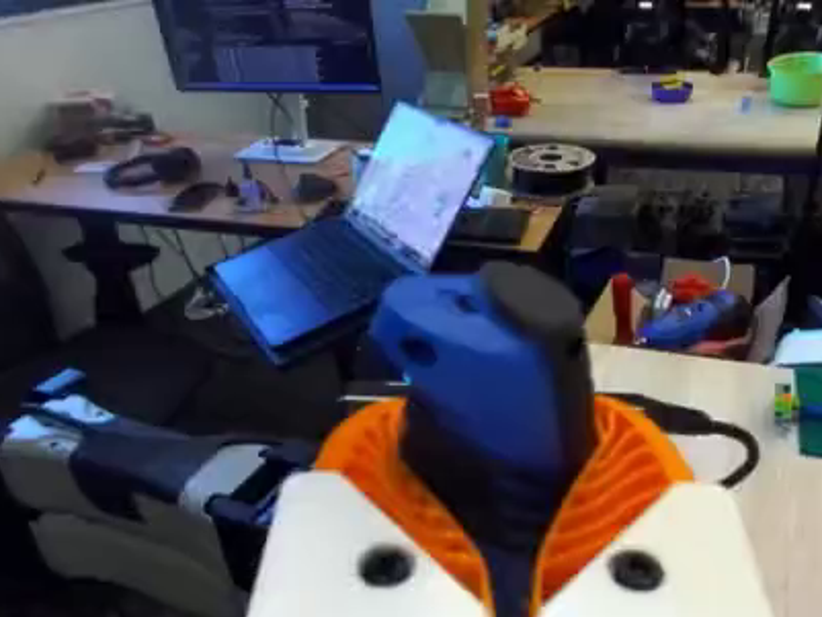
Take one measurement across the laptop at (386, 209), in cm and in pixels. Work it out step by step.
Real size: about 42.1 cm
Edges: (250, 330), (474, 132)
Size in pixels = sqrt((474 - 250)^2 + (330 - 132)^2) = 299 px
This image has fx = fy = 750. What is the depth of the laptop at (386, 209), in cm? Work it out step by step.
Distance from the camera = focal length * real size / size in pixels = 750 * 42.1 / 299 = 105.6 cm
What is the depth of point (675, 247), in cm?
239.7
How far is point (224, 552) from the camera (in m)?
0.408
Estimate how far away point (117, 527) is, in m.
0.456
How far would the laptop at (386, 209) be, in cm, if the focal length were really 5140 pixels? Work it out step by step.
Distance from the camera = focal length * real size / size in pixels = 5140 * 42.1 / 299 = 723.7 cm
